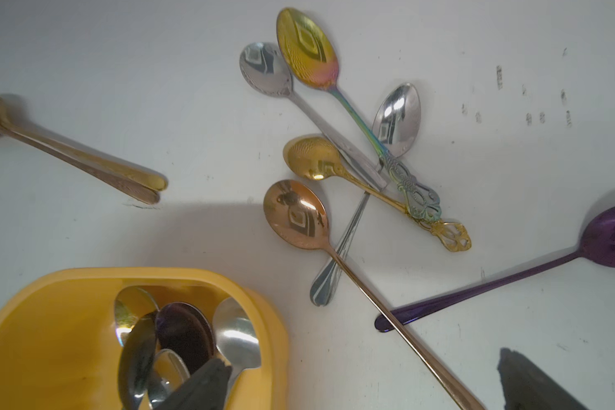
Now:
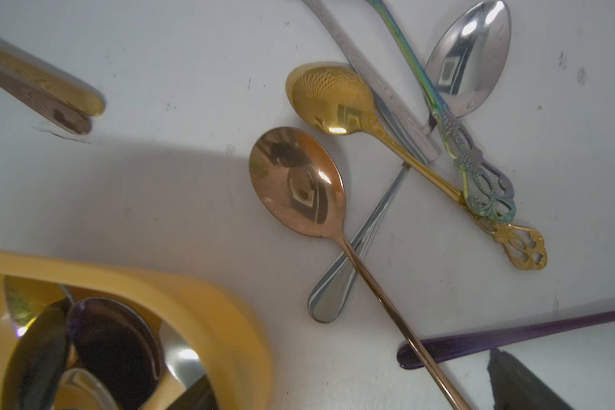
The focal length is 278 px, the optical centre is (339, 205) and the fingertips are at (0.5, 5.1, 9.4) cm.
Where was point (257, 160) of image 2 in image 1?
[268, 202]
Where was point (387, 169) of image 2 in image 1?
[354, 197]
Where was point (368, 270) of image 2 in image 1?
[348, 267]
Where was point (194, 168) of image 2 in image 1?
[227, 215]
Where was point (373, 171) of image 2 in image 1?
[345, 200]
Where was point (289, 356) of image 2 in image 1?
[300, 333]
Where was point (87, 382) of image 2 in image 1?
[171, 358]
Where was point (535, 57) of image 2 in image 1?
[443, 111]
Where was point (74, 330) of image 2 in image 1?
[159, 326]
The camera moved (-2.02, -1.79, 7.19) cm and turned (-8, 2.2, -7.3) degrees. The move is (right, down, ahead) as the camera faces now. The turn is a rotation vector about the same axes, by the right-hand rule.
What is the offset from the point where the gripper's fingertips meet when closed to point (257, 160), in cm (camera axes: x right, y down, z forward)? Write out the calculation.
Same point in image 1: (268, 202)
Lens distortion: small
Corrected for the turn = (268, 202) rotated by (8, -2.2, 7.3) degrees = (259, 153)
Disparity in y = 153 - 160 = -7 px, too small to triangulate
Depth ≈ 13.8 cm
Right of the camera = (x - centre x) * depth / focal length = (257 - 339) * 13.8 / 278 = -4.1 cm
Down from the camera = (y - centre y) * depth / focal length = (160 - 205) * 13.8 / 278 = -2.2 cm
From the fingertips = (right, down, depth) - fingertips = (-4.1, -2.2, 13.8) - (0.5, 5.1, 9.4) = (-4.6, -7.3, 4.4) cm
Between the fingers? no
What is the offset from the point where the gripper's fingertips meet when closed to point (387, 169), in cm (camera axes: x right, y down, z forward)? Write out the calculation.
Same point in image 1: (354, 197)
Lens distortion: small
Corrected for the turn = (354, 197) rotated by (8, -2.2, 7.3) degrees = (347, 159)
Disparity in x = 347 - 387 = -40 px
Pixels from centre = 347 - 339 = 8 px
Depth = (focal length * move right - pixels from centre * move ahead) / disparity = (278 * (-2.02) - 8 * 7.19) / (-40) = (-561.56 - 57.52) / (-40) = -619.08 / (-40) = 15.5 cm
Right of the camera = (x - centre x) * depth / focal length = (387 - 339) * 15.5 / 278 = 2.7 cm
Down from the camera = (y - centre y) * depth / focal length = (169 - 205) * 15.5 / 278 = -2.0 cm
From the fingertips = (right, down, depth) - fingertips = (2.7, -2.0, 15.5) - (0.5, 5.1, 9.4) = (2.2, -7.1, 6.1) cm
Between the fingers? no
